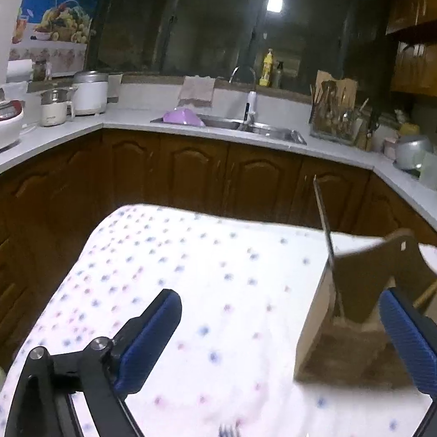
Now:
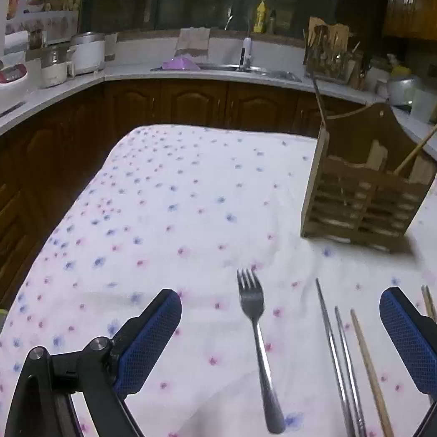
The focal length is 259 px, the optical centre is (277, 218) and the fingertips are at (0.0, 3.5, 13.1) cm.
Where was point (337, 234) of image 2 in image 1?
[335, 376]
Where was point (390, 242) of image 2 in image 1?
[394, 377]
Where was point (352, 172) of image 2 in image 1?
[360, 336]
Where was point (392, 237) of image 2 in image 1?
[397, 372]
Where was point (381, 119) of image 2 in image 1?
[401, 253]
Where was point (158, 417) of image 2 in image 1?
out of view
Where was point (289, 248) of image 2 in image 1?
[278, 399]
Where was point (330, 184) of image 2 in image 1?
[332, 346]
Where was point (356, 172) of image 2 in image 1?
[365, 335]
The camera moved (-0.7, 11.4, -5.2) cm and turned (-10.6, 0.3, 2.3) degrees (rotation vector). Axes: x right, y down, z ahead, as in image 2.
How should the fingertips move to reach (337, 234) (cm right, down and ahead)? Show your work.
Same point in image 1: (335, 376)
Lens distortion: too large to triangulate
Depth ~ 33.3 cm
Right of the camera ~ 7.9 cm
Down from the camera ~ 2.0 cm
Offset = (right, down, depth) - fingertips = (7.9, 2.0, 33.3) - (0.0, 3.5, 13.1) = (7.9, -1.5, 20.2) cm
Between the fingers? no
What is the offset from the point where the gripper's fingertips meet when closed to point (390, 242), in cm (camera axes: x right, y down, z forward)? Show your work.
Same point in image 1: (394, 377)
Lens distortion: too large to triangulate
Depth ~ 33.6 cm
Right of the camera ~ 15.7 cm
Down from the camera ~ 3.4 cm
Offset = (right, down, depth) - fingertips = (15.7, 3.4, 33.6) - (0.0, 3.5, 13.1) = (15.7, -0.1, 20.5) cm
Between the fingers? no
